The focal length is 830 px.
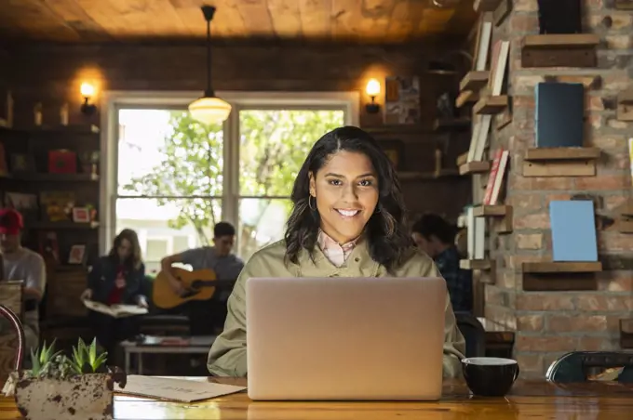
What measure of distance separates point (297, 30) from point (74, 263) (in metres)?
2.62

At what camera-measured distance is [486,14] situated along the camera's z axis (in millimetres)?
3613

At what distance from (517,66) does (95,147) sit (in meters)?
4.55

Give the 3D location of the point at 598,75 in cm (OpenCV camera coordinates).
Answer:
(107, -51, 314)

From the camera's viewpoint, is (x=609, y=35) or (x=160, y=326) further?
(x=160, y=326)

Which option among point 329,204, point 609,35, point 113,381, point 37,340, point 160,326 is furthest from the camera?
point 160,326

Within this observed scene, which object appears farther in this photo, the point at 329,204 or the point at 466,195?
the point at 466,195

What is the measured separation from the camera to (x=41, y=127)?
6.73 meters

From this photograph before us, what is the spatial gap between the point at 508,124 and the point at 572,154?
0.31 m

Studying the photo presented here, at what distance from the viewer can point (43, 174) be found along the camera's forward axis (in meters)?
6.72

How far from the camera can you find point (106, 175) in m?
6.89

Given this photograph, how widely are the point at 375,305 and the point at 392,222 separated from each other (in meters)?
0.74

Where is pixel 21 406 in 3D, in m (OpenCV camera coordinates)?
(-0.45, 0.30, 1.26)

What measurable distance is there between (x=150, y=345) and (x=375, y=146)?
9.91 feet

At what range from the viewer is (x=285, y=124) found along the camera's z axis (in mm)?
7004

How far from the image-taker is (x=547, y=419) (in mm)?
1326

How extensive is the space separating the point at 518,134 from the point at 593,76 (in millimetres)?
353

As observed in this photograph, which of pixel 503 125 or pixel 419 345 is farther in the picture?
pixel 503 125

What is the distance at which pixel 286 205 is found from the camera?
7.00 meters

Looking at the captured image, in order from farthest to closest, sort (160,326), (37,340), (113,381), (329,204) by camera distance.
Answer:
(160,326)
(37,340)
(329,204)
(113,381)

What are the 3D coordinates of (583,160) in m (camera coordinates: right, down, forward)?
(1.01, -0.19, 3.14)

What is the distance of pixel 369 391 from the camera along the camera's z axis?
55.6 inches

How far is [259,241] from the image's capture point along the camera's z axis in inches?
274
